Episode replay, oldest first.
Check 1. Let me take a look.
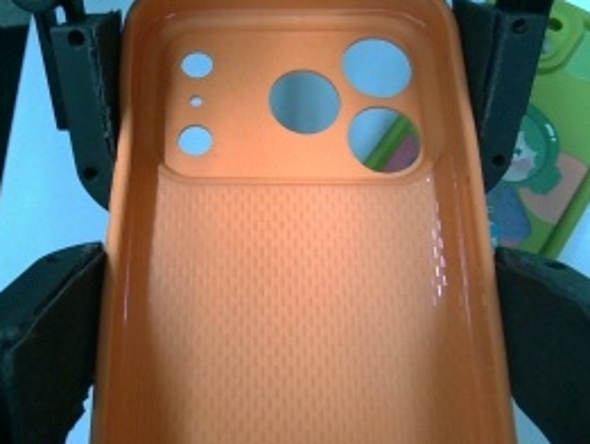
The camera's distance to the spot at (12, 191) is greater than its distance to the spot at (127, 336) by 10.6 centimetres.
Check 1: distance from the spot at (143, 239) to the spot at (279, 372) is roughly 3.4 centimetres
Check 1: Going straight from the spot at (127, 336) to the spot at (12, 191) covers 14.0 centimetres.
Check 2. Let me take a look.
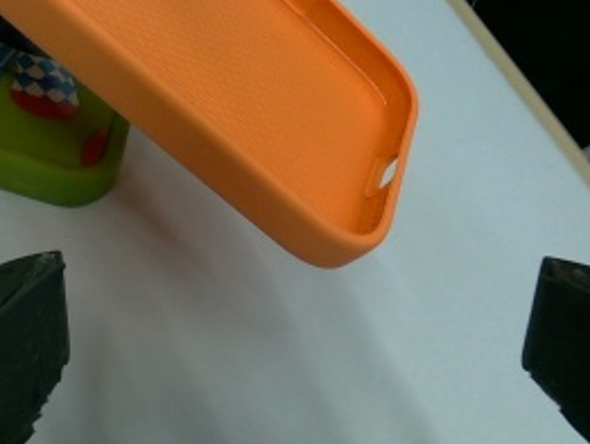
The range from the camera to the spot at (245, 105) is 10.4 centimetres.
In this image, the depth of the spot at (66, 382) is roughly 11.8 centimetres.
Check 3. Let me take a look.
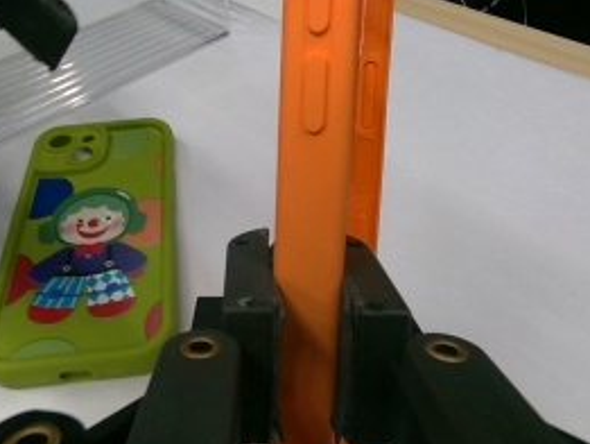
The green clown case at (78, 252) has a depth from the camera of 20.5 centimetres.
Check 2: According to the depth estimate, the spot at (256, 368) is 14.9 centimetres from the camera.
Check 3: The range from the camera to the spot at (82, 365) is 17.0 centimetres.
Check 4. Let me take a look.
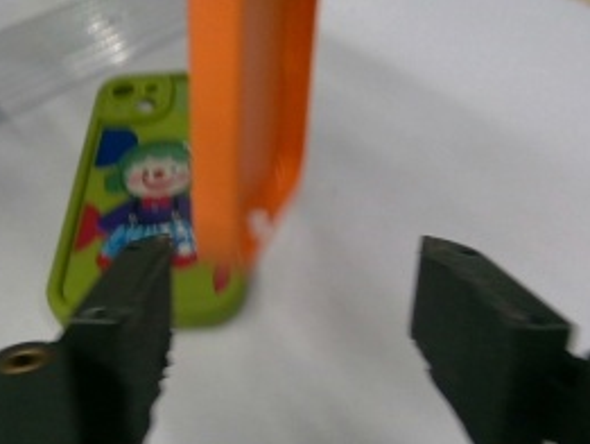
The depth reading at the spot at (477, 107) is 27.1 centimetres.
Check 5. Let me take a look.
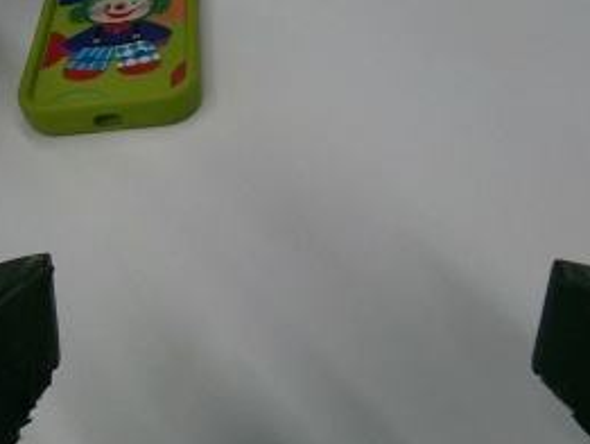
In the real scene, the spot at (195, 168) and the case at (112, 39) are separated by 8.1 centimetres, point to point.
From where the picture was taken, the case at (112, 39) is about 21.5 centimetres away.
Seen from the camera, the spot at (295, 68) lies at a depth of 22.0 centimetres.
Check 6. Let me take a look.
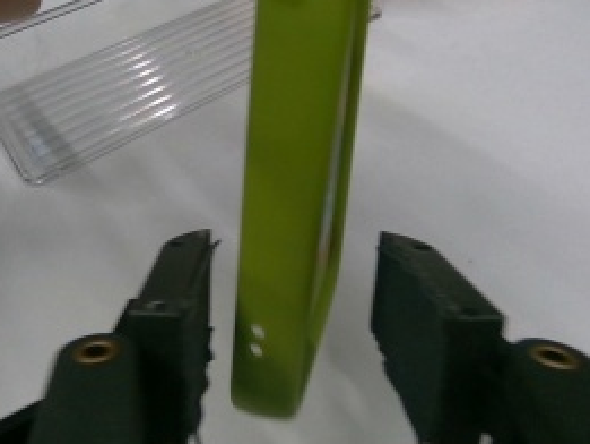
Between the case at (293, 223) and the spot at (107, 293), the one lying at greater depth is the spot at (107, 293).
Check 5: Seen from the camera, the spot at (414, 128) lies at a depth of 20.0 centimetres.
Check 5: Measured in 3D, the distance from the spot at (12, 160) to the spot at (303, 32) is 14.2 centimetres.
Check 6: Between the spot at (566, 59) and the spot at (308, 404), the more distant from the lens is the spot at (566, 59).
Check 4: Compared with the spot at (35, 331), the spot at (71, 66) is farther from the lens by 11.3 centimetres.
